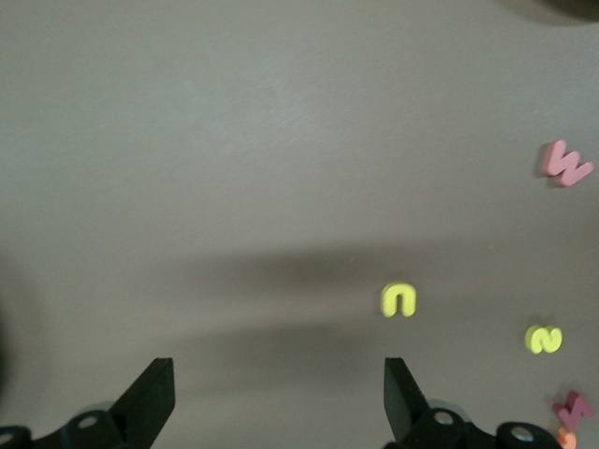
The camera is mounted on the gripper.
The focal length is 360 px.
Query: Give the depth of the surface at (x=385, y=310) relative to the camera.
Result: I'd say 0.270 metres.
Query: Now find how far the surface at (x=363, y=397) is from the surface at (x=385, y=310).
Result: Close to 0.072 metres.
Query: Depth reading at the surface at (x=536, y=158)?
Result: Maybe 0.268 metres.
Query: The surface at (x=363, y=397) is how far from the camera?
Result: Its depth is about 0.280 metres.
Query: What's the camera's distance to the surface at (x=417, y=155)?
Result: Its depth is about 0.262 metres.
